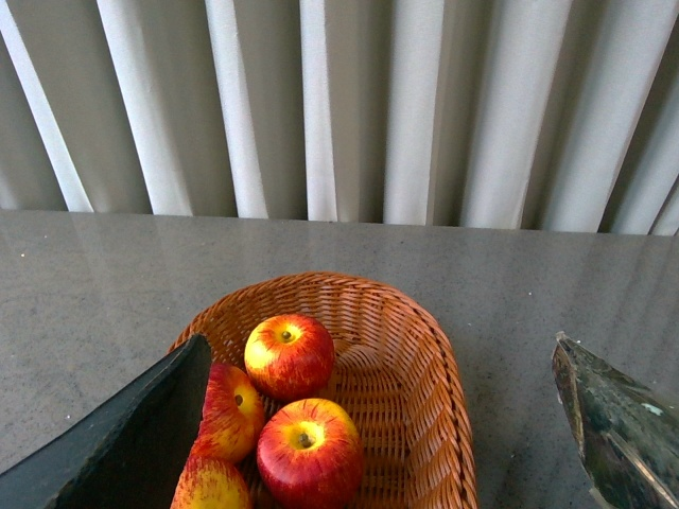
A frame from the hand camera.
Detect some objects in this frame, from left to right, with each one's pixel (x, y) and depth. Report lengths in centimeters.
1. red apple: [204, 483], 23.1 cm
2. red apple: [231, 423], 28.0 cm
3. red apple: [291, 357], 32.3 cm
4. red apple: [310, 452], 25.7 cm
5. brown wicker basket: [396, 374], 39.0 cm
6. white curtain: [546, 115], 57.6 cm

